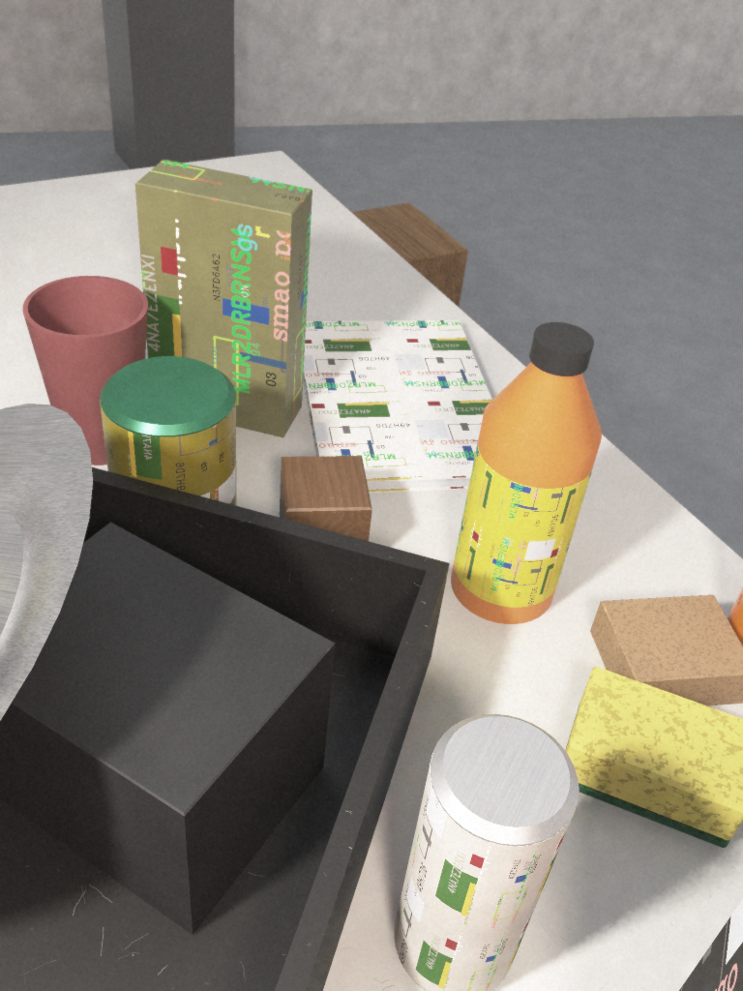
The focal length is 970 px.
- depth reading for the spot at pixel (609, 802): 489 mm
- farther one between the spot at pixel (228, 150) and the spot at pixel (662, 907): the spot at pixel (228, 150)
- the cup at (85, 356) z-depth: 585 mm
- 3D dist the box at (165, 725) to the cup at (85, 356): 280 mm
